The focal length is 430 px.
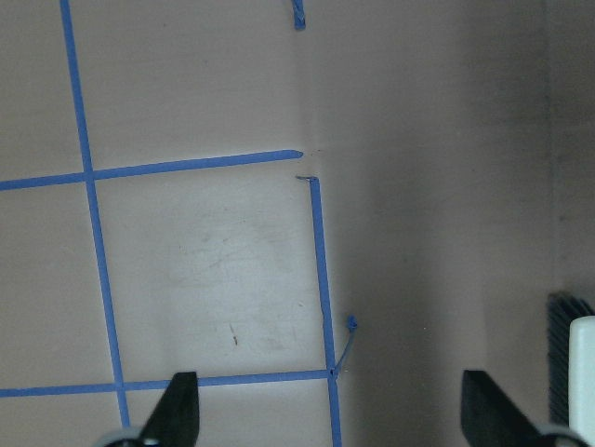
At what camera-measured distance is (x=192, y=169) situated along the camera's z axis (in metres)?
0.455

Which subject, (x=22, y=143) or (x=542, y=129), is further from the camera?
(x=22, y=143)

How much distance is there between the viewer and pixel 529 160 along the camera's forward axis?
430 mm

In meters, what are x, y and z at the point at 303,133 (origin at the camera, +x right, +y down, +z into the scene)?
(0.004, -0.094, 0.444)

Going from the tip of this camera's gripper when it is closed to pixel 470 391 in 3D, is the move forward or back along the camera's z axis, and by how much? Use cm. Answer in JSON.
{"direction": "back", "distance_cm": 2.3}

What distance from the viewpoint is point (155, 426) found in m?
0.112

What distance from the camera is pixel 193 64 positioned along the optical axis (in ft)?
1.456

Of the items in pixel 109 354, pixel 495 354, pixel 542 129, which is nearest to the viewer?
pixel 542 129

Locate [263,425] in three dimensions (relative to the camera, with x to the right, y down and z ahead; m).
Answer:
(-0.041, 0.223, 0.481)

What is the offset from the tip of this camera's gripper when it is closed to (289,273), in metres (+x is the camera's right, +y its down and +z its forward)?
(-0.023, -0.006, 0.300)

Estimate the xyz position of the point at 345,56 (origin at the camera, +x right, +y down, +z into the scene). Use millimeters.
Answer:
(46, -169, 432)

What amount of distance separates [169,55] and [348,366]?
378 millimetres

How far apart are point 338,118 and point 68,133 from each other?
11.36 inches

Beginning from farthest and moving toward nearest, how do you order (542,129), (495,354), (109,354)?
1. (109,354)
2. (495,354)
3. (542,129)

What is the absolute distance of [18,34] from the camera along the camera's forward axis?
17.82 inches

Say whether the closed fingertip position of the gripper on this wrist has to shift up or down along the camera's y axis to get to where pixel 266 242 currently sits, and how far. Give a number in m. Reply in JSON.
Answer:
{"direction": "up", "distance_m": 0.039}

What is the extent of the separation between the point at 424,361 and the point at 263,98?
12.78 inches

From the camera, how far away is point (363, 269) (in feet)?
1.492

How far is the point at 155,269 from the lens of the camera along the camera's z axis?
1.545 ft

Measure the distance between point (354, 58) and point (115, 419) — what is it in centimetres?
47.6

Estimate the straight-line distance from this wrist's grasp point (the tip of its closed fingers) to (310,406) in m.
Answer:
0.345

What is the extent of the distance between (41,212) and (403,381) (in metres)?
0.435

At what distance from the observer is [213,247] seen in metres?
0.464

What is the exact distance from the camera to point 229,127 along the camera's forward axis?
1.471ft

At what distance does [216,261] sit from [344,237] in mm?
140

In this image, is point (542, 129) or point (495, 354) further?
point (495, 354)

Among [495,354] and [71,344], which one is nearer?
[495,354]
